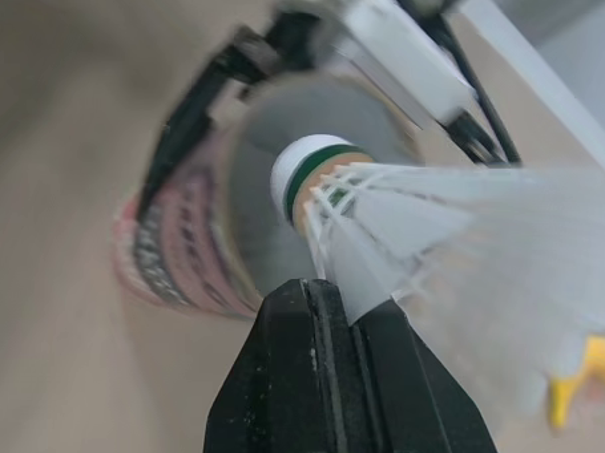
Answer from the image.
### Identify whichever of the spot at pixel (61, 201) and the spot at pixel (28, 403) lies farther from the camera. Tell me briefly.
It's the spot at pixel (61, 201).

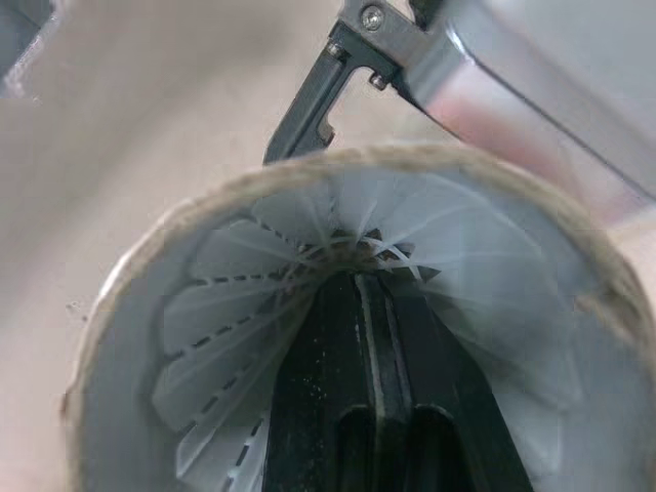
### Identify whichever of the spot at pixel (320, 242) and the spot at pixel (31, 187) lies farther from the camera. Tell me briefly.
It's the spot at pixel (31, 187).

